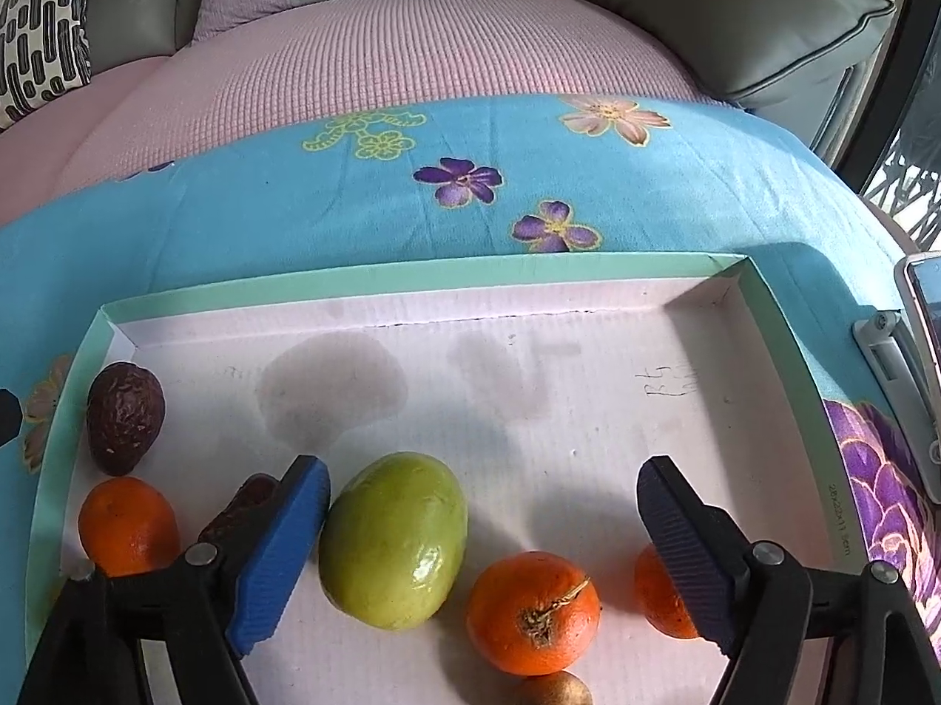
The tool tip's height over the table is 1.8 cm.
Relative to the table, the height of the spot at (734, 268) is 2.3 cm.
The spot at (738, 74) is 1.6 cm above the table.
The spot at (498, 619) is 2.7 cm above the table.
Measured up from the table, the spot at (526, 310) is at 0.0 cm.
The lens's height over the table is 14.5 cm.
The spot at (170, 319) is 1.6 cm above the table.
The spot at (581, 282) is 1.6 cm above the table.
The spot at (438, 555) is 3.3 cm above the table.
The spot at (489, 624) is 2.6 cm above the table.
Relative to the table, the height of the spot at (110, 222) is 0.0 cm.
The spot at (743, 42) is 4.7 cm above the table.
